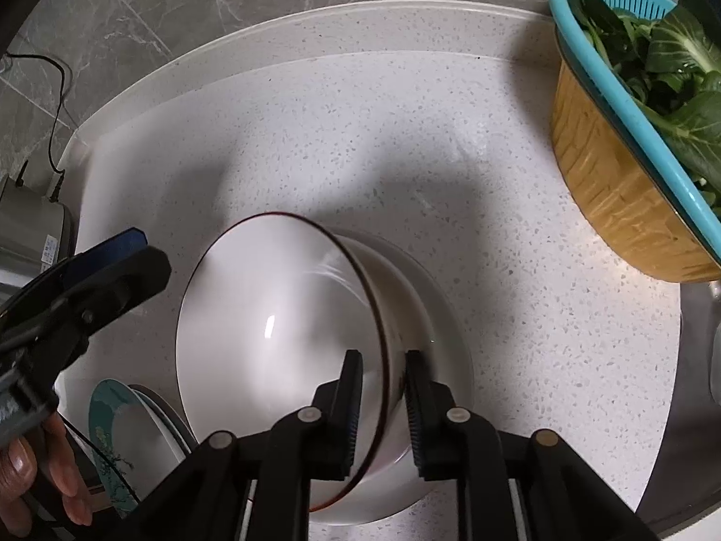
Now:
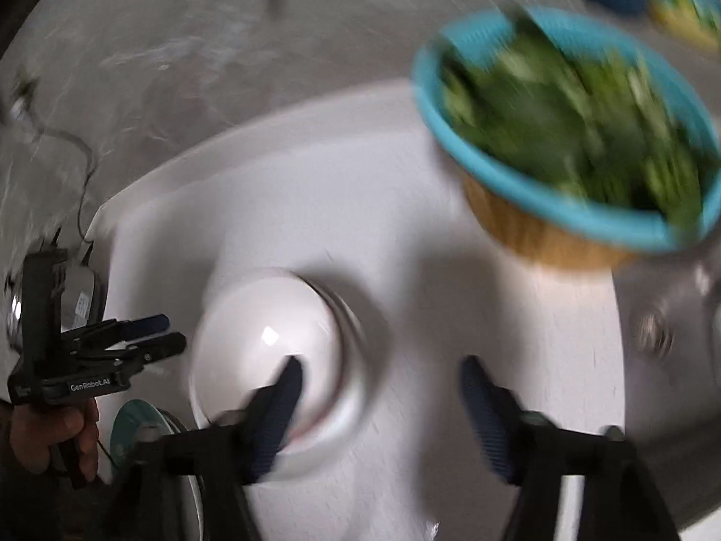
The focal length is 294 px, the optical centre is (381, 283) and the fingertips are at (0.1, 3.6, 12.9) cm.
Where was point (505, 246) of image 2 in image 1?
[589, 219]
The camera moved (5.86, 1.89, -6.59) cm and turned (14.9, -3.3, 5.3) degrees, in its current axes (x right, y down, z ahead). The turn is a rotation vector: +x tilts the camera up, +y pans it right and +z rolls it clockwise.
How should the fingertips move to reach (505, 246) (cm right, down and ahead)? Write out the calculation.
In image 1: (589, 219)
Lens distortion: too large to triangulate
Depth by eye ≈ 23.2 cm
Right of the camera ≈ 10.5 cm
Down from the camera ≈ -3.1 cm
Offset = (right, down, depth) - fingertips = (10.5, -3.1, 23.2) - (0.1, 3.6, 12.9) = (10.4, -6.7, 10.3) cm
Between the fingers? no
